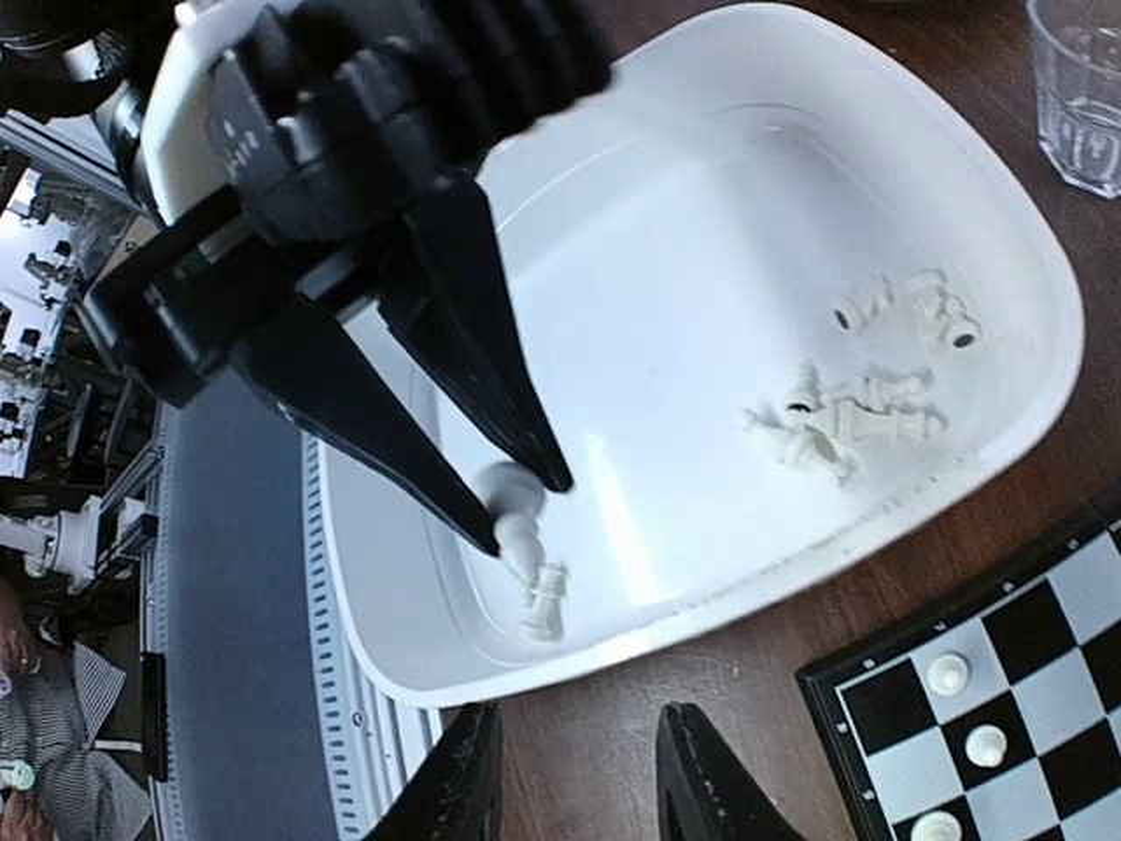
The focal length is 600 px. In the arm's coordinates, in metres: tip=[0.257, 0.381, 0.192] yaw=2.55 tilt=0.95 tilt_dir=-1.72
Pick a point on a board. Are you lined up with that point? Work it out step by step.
Board: at (1034, 626)
Going straight down, the gripper lands at: (793, 676)
Error right in the picture ≈ 0.105 m
Error up in the picture ≈ 0.004 m
Picture right, in the arm's axes = (cos(yaw), sin(yaw)) = (cos(2.55), sin(2.55)) = (-0.830, 0.558)
Picture up, in the arm's axes = (-sin(yaw), cos(yaw)) = (-0.558, -0.830)
Move = error right · picture right + error up · picture up = 0.105 · (-0.830, 0.558) + 0.004 · (-0.558, -0.830) = (-0.089, 0.055) m
Goal = tip + move = (0.257, 0.381) + (-0.089, 0.055) = (0.168, 0.436) m
Distance to move = √((-0.089)² + 0.055²) = 0.105 m
Lined up (within 0.02 m)? 0.105 ≥ 0.02, so no
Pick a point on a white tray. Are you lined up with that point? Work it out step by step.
White tray: at (761, 167)
Going straight down, the gripper lands at: (793, 676)
Error right in the picture ≈ 0.030 m, ignoring height (the point only appears left of the landing spot because of the viewpoint)
Error up in the picture ≈ 0.267 m
Picture right, in the arm's axes = (cos(yaw), sin(yaw)) = (cos(2.55), sin(2.55)) = (-0.830, 0.558)
Picture up, in the arm's axes = (-sin(yaw), cos(yaw)) = (-0.558, -0.830)
Move = error right · picture right + error up · picture up = 0.030 · (-0.830, 0.558) + 0.267 · (-0.558, -0.830) = (-0.174, -0.205) m
Goal = tip + move = (0.257, 0.381) + (-0.174, -0.205) = (0.083, 0.176) m
Distance to move = √((-0.174)² + (-0.205)²) = 0.269 m
Lined up (within 0.02 m)? 0.269 ≥ 0.02, so no
